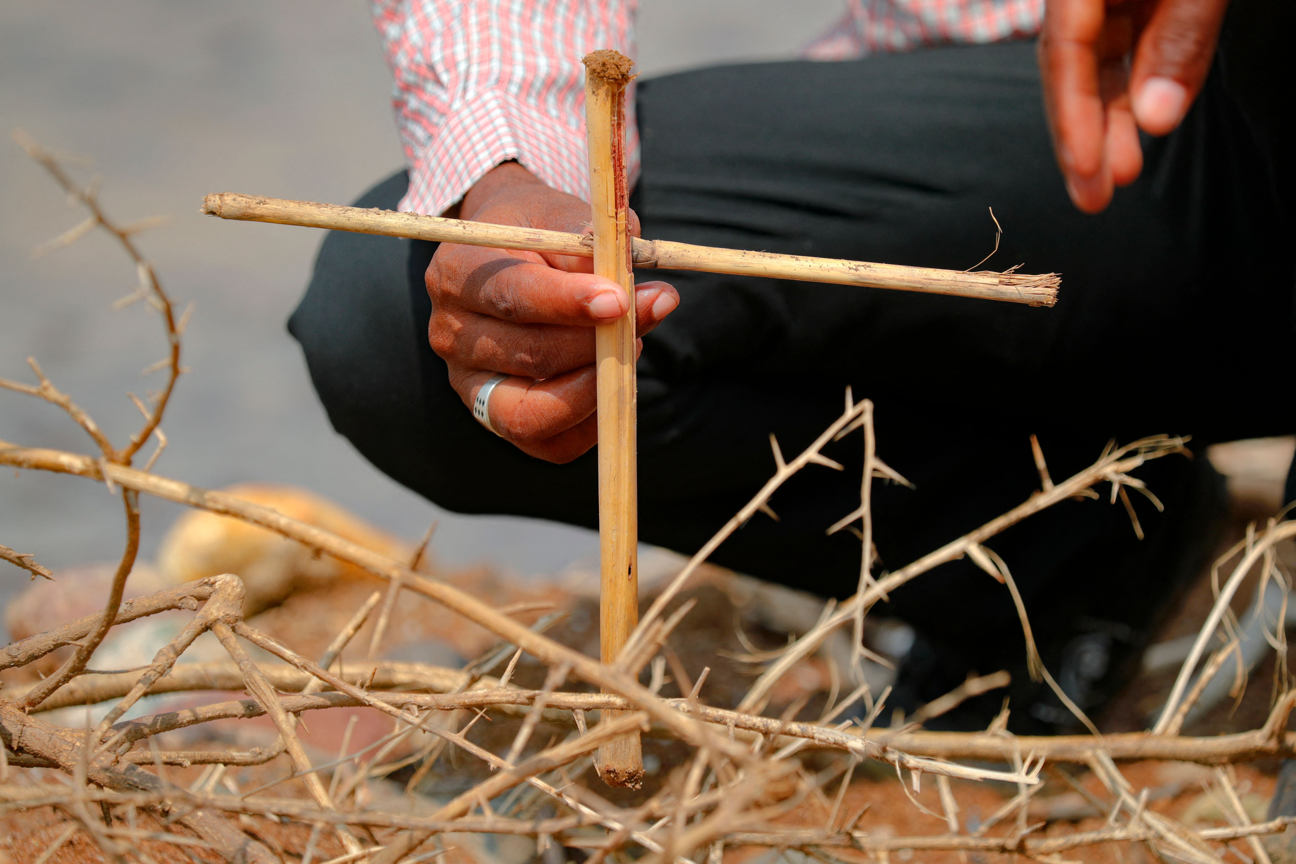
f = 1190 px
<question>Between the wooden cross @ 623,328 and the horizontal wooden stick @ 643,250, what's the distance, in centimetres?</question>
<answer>2.5 centimetres</answer>
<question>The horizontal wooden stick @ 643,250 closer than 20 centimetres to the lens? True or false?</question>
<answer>false</answer>
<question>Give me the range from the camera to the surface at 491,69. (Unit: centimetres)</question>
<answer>54.0 centimetres</answer>
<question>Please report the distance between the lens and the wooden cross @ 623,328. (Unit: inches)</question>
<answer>14.4 inches</answer>
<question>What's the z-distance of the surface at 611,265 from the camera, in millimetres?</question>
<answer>358 millimetres</answer>
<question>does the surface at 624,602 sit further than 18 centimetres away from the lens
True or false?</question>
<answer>true</answer>
